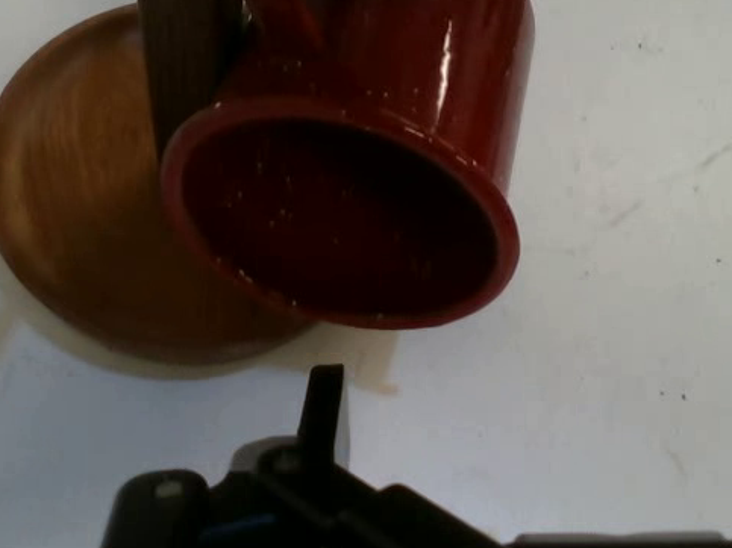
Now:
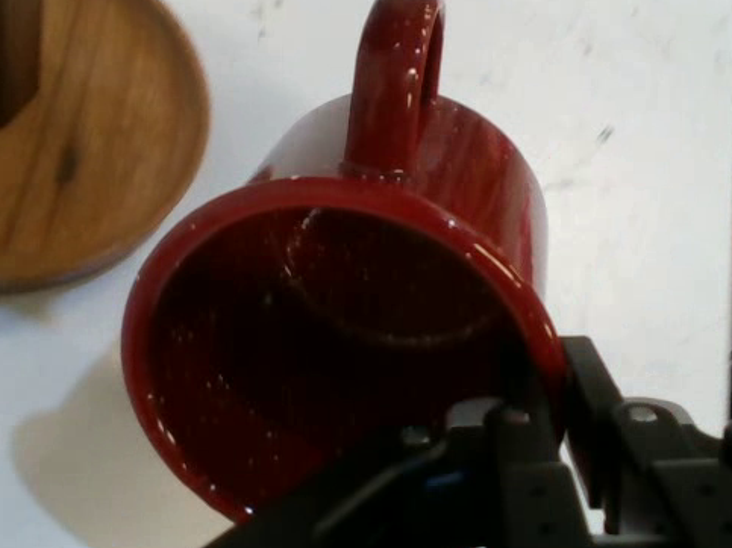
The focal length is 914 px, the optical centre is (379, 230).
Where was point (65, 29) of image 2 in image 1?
hidden
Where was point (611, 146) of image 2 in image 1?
out of view
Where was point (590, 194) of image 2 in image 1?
out of view
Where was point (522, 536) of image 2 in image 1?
on the gripper
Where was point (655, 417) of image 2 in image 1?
on the gripper
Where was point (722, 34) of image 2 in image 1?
out of view
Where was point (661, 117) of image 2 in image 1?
out of view
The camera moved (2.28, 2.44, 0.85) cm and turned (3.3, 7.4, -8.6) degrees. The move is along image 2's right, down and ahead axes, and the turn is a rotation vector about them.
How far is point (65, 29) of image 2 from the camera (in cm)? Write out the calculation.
Match in image 1: hidden, so can't triangulate
Depth ≈ 33.1 cm
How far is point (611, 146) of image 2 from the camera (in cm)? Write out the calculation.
Match in image 1: out of view, so can't triangulate
Depth ≈ 41.6 cm
